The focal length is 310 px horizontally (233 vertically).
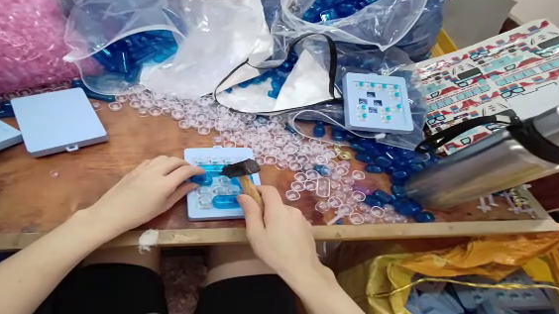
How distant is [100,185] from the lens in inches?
14.92

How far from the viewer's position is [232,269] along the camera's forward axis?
1.587ft

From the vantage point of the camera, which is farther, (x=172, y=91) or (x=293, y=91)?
(x=293, y=91)

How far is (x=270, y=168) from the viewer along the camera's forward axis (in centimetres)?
46.9

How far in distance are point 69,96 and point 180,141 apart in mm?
189

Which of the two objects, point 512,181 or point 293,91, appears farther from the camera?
point 293,91

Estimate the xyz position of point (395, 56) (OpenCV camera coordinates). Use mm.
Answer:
(199, -236, 576)

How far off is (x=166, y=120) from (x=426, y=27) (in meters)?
0.473

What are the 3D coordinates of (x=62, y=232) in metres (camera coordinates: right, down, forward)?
(-0.204, 0.096, 0.273)

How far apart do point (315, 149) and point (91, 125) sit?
1.087 feet

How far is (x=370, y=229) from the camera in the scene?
0.445 metres

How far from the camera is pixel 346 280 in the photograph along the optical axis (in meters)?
0.634

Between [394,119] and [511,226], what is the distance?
26.3cm

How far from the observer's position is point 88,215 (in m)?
0.287

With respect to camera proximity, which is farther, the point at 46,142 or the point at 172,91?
the point at 172,91

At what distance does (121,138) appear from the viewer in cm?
43.0

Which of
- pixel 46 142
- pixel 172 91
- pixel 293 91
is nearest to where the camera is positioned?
pixel 46 142

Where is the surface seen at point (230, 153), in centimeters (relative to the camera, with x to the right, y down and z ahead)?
(-7.1, -0.7, 43.8)

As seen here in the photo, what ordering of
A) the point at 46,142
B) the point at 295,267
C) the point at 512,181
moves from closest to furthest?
1. the point at 295,267
2. the point at 46,142
3. the point at 512,181

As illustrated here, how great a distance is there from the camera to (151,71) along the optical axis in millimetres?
481

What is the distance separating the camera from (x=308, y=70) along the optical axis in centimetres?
52.4

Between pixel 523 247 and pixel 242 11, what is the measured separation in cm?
70.0

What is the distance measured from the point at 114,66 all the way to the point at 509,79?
2.066 feet
